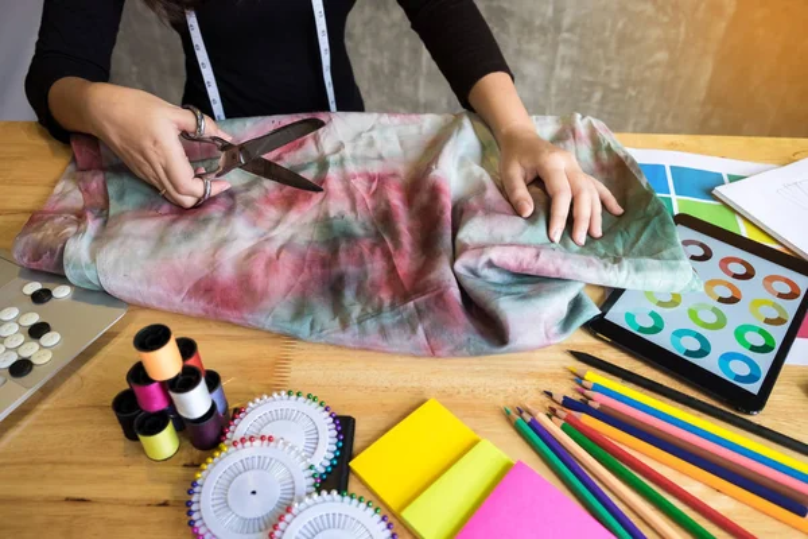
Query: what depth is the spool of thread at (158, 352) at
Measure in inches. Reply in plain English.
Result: The distance from the camera to the spool of thread at (158, 352) is 22.0 in.
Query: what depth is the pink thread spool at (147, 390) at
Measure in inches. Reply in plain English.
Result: The distance from the camera to the pink thread spool at (147, 390) is 23.1 in.
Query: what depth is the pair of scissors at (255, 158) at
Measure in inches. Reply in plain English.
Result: The distance from the camera to the pair of scissors at (255, 158) is 33.0 in.
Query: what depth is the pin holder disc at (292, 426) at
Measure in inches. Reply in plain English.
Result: The distance from the camera to the pin holder disc at (292, 426) is 24.8 in.
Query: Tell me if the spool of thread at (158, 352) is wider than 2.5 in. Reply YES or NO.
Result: NO.
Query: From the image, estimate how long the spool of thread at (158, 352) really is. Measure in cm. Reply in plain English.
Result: The object referred to as the spool of thread at (158, 352) is roughly 4.0 cm long.
